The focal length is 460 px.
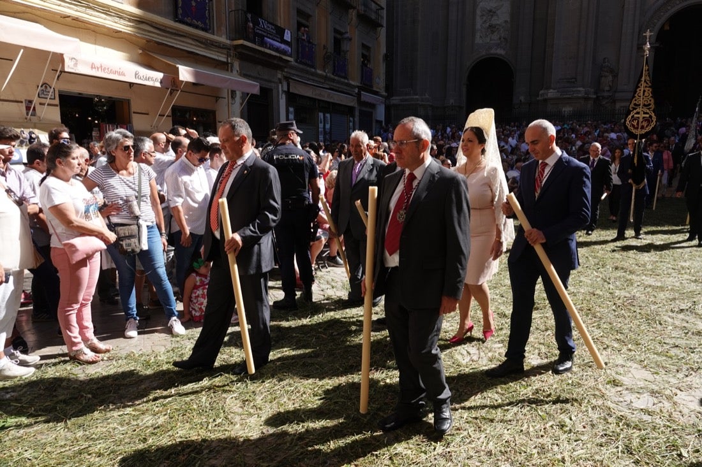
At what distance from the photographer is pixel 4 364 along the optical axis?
12.7 feet

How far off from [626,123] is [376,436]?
940 cm

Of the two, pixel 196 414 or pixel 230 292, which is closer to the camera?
pixel 196 414

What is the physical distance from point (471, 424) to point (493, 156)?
2.39m

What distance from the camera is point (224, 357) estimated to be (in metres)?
4.33

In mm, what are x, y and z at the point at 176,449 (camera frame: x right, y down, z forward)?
(-1137, 1410, 2982)

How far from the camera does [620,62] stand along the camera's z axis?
27047mm

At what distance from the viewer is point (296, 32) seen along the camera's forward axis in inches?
806

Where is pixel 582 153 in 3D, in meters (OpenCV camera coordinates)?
(6.92, -2.41, 13.70)

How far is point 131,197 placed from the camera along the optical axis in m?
4.64

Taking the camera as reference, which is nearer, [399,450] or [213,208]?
[399,450]

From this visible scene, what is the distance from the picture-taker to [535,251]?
3.82m

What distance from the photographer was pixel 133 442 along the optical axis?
3.07 metres

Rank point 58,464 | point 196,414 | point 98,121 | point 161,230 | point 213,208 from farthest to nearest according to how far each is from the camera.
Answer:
point 98,121 > point 161,230 > point 213,208 > point 196,414 > point 58,464

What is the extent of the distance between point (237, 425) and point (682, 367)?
12.5 ft

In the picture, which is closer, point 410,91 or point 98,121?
point 98,121

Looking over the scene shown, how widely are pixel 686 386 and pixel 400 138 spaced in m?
3.15

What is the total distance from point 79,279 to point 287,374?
6.80 feet

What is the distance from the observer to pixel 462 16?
3148cm

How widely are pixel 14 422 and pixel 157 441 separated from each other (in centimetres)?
116

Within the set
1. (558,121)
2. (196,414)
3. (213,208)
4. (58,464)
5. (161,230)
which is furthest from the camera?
(558,121)

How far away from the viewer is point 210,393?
3.67m

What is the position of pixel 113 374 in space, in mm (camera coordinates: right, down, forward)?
(-2086, 1237, 4016)
